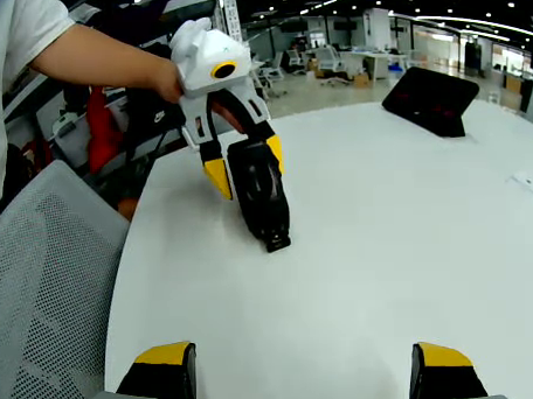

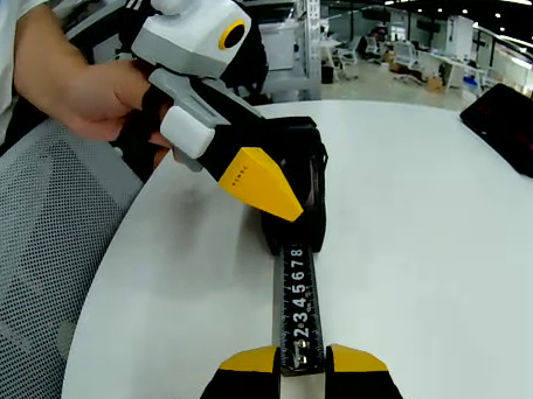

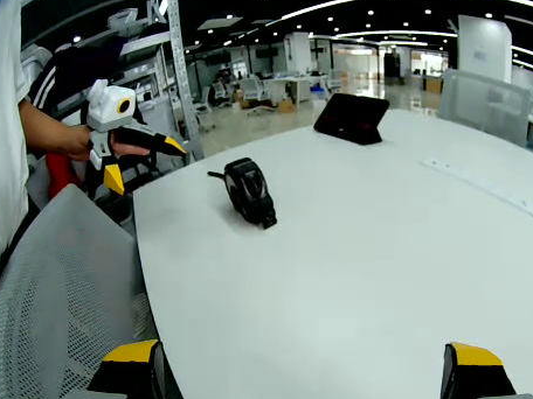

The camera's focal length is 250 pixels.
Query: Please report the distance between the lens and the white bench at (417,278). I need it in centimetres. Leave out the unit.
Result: 22
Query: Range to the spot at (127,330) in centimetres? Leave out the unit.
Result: 23
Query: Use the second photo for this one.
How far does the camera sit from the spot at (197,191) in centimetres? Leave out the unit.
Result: 27
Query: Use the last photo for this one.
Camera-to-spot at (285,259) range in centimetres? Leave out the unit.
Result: 29
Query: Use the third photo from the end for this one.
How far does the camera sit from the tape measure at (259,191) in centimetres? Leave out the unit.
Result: 23
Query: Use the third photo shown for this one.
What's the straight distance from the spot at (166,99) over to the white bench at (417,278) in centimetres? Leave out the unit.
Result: 136
